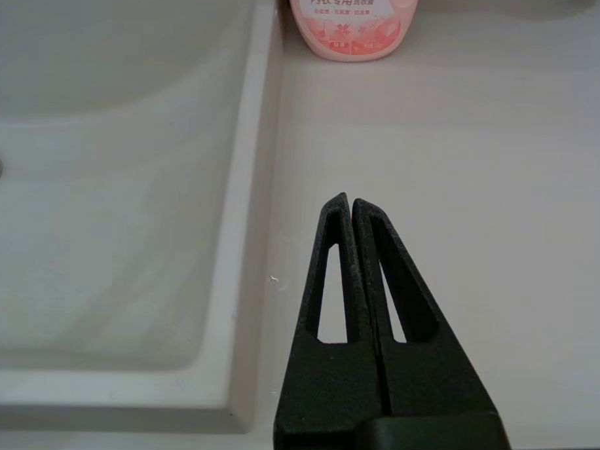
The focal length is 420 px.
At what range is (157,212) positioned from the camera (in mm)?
351

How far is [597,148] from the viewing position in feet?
1.065

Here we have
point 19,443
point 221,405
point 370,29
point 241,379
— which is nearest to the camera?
point 221,405

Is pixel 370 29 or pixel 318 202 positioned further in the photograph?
pixel 370 29

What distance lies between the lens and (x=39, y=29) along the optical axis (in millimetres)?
389

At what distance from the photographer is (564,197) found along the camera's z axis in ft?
0.993

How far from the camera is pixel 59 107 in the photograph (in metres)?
0.432

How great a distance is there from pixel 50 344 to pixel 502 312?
1.045 feet

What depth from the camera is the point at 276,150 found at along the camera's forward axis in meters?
0.337

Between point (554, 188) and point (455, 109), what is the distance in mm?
103

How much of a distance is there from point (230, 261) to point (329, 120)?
0.169m

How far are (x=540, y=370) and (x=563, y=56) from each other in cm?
30.1

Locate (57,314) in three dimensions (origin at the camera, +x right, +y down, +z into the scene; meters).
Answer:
(-0.185, 0.069, 0.328)

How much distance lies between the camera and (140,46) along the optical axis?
391 mm

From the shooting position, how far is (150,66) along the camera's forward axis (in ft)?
1.322

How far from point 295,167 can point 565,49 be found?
0.954ft

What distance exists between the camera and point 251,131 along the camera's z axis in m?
0.282

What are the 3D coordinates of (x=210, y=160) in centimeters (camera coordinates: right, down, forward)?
(-7.1, -5.1, 34.0)

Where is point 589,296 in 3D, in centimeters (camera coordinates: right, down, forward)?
(19.1, 4.7, 26.4)

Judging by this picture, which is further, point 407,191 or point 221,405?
point 407,191

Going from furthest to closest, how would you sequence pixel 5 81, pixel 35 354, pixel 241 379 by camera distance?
pixel 5 81, pixel 35 354, pixel 241 379

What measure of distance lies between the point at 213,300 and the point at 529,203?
236 mm

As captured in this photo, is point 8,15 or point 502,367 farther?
point 8,15
